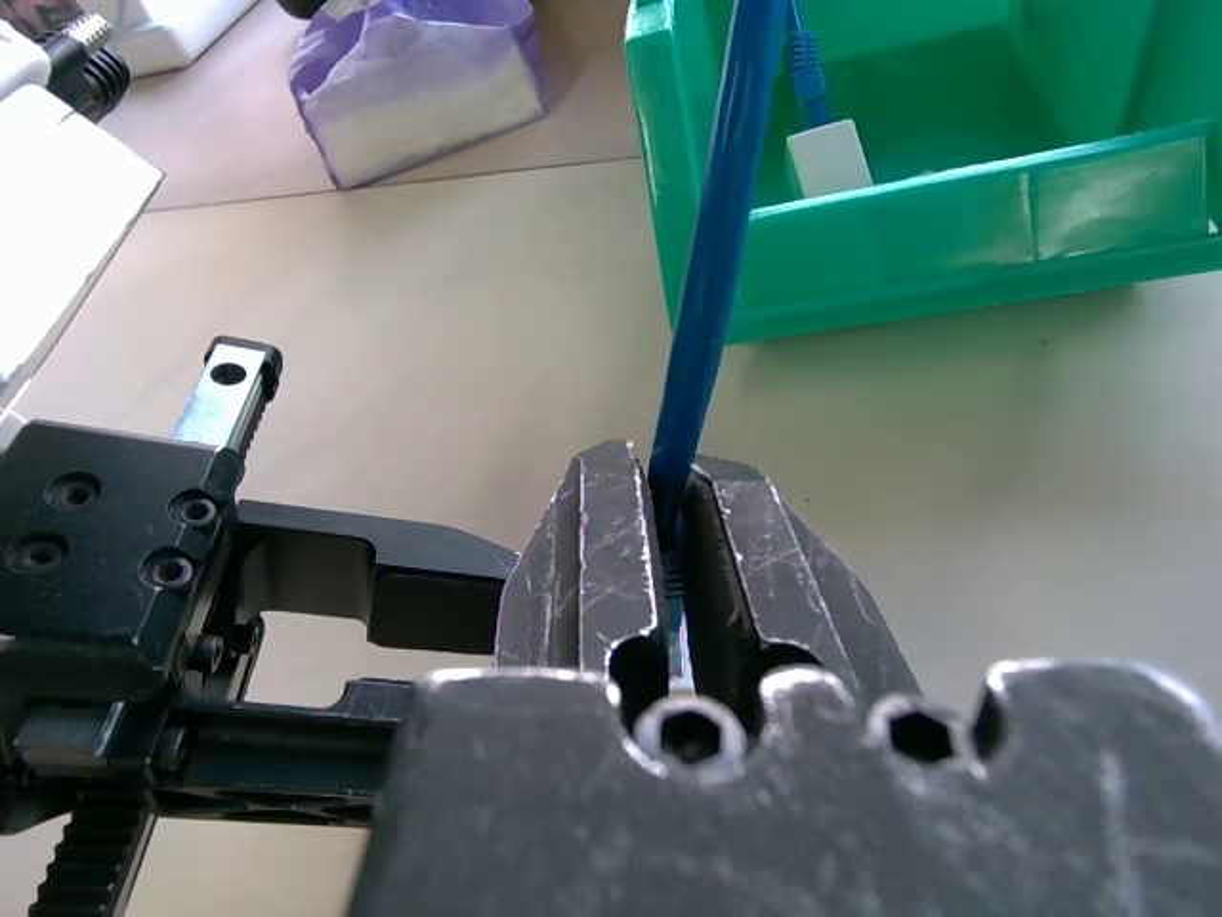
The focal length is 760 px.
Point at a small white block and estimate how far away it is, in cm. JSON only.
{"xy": [825, 153], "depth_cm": 18.8}
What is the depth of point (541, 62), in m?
0.353
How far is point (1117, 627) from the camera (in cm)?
13.1
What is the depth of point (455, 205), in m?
0.303
